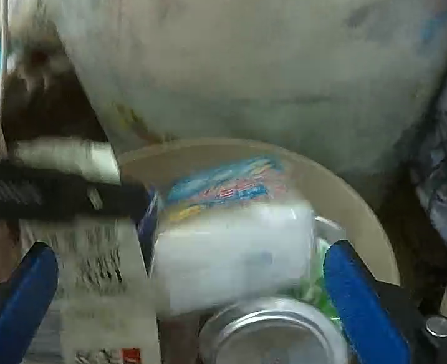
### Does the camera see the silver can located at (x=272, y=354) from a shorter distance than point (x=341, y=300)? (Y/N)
N.

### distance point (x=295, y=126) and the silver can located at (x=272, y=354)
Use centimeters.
Roughly 15.4 cm.

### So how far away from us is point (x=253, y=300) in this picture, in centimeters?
Roughly 15.5 cm.

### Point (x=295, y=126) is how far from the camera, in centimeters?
Roughly 25.6 cm.

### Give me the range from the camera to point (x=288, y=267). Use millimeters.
Roughly 152 mm.

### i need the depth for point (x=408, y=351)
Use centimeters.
Roughly 7.0 cm.

